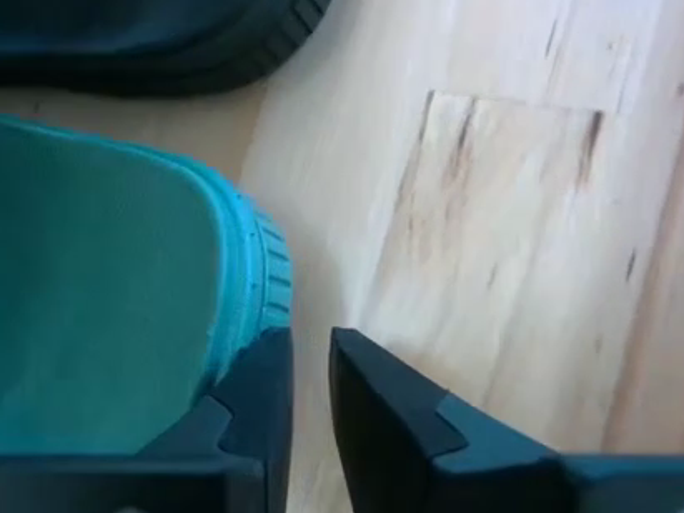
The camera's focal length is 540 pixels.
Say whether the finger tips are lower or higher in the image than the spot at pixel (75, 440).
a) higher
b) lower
a)

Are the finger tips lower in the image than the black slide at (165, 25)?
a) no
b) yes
b)

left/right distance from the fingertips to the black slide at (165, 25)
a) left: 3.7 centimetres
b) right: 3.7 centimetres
a)

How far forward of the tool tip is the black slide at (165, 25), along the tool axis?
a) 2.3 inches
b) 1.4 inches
a)

